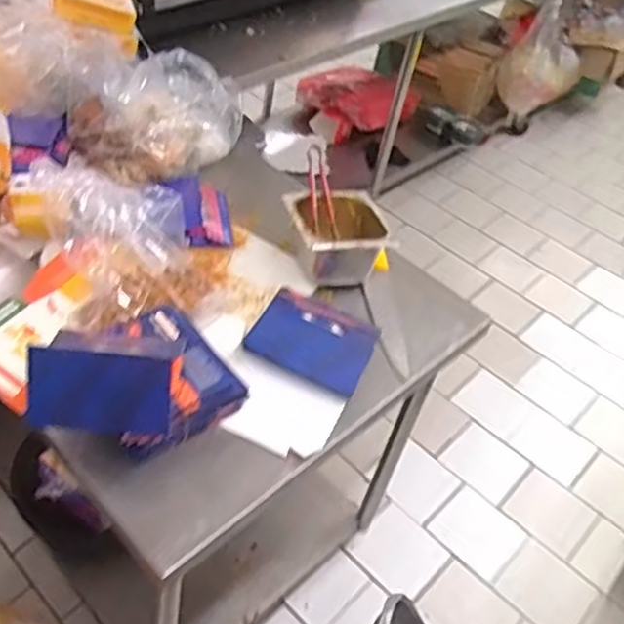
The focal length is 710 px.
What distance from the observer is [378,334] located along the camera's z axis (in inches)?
45.26

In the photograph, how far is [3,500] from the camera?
175.7cm

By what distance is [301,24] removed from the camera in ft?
6.740

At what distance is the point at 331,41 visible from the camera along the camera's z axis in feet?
6.946

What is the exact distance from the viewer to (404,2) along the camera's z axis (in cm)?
236.8

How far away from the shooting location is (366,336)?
1.133 m

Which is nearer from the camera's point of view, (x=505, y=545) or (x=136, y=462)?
(x=136, y=462)

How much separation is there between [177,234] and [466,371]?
142.1cm

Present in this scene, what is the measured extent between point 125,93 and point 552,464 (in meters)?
1.594

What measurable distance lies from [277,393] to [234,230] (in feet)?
1.171

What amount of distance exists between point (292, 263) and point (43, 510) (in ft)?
2.508

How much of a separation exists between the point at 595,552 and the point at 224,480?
4.624ft

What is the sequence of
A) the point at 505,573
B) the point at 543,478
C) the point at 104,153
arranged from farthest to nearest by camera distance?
the point at 543,478 → the point at 505,573 → the point at 104,153

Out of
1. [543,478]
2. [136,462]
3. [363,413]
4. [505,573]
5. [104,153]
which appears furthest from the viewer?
[543,478]

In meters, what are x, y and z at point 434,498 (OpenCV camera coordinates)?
(0.328, 0.507, 1.990)

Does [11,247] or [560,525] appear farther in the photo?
[560,525]

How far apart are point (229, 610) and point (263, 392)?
0.688 meters

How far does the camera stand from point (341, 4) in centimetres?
223.0

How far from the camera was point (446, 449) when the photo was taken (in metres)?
2.104

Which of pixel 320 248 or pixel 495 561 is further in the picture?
pixel 495 561

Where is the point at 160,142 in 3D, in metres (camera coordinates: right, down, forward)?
(-0.286, -0.321, 1.301)

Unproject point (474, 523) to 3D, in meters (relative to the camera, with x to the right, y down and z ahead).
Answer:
(0.429, 0.567, 1.968)

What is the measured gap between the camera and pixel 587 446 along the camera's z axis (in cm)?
223.6
